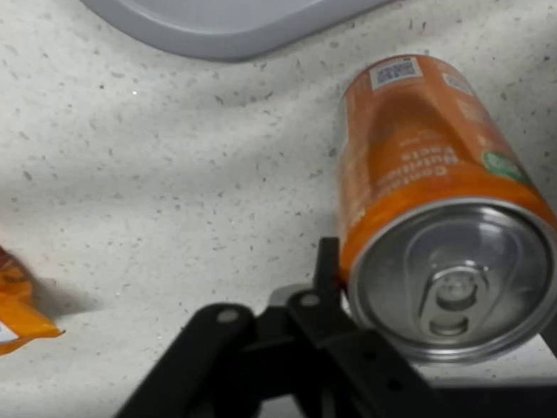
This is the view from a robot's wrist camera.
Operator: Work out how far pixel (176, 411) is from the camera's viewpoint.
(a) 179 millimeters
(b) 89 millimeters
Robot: b
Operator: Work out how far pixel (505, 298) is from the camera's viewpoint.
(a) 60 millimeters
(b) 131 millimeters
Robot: b
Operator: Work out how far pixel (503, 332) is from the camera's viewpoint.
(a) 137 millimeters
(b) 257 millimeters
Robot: a
